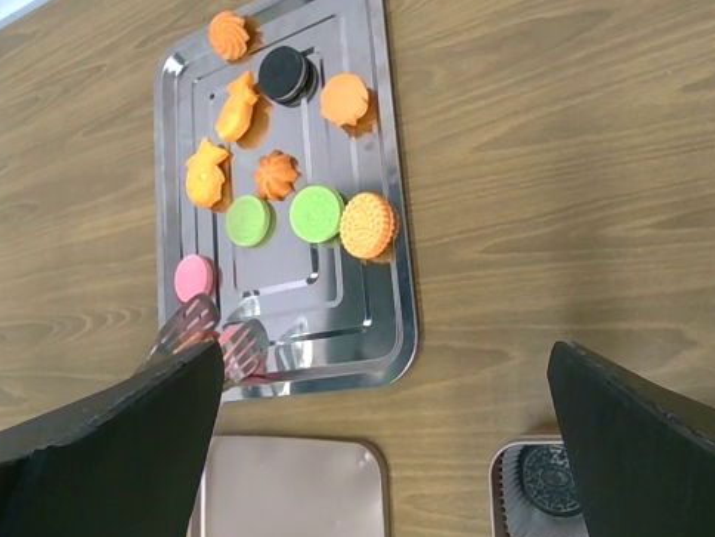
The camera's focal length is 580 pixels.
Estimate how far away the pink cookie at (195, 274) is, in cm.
52.2
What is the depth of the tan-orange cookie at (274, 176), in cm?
47.1
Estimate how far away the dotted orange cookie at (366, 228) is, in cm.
41.9
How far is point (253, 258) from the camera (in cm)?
49.5
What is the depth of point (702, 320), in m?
0.327
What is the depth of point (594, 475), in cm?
12.1
